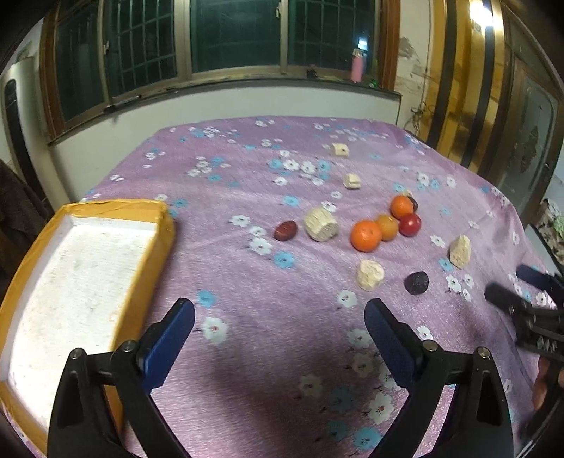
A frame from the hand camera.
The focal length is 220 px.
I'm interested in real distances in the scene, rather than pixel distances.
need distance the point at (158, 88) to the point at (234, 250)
140.5 centimetres
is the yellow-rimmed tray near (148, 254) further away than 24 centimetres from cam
no
